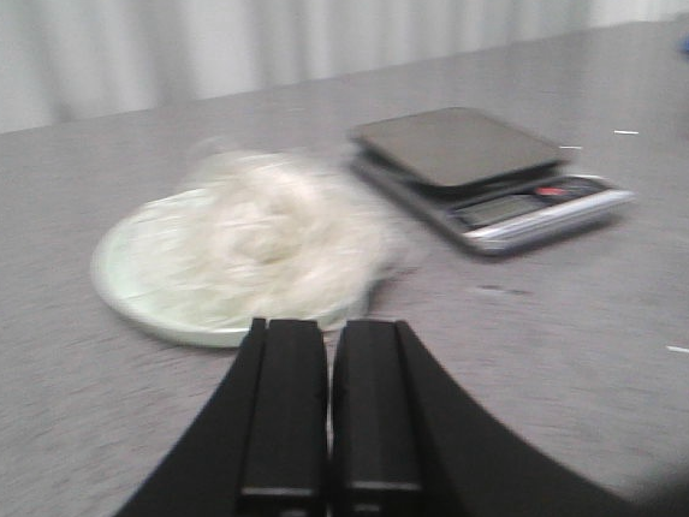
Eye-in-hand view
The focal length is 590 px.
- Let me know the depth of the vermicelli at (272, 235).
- The scene depth at the vermicelli at (272, 235) is 32.5 cm.
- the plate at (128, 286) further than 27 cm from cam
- yes
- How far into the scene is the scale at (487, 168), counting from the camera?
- The image puts the scale at (487, 168) at a depth of 44.3 cm.
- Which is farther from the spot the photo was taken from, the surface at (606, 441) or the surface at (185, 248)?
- Depth comparison of the surface at (606, 441) and the surface at (185, 248): the farther is the surface at (185, 248).
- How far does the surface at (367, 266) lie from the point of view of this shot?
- The depth of the surface at (367, 266) is 33.1 cm.
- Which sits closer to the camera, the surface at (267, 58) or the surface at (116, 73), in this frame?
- Of the surface at (267, 58) and the surface at (116, 73), the one in front from the camera's view is the surface at (116, 73).
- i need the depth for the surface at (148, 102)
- The camera's distance to the surface at (148, 102) comes out to 69.2 cm.
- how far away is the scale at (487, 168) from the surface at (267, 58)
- From the surface at (267, 58) to the scale at (487, 168) it is 43.5 cm.
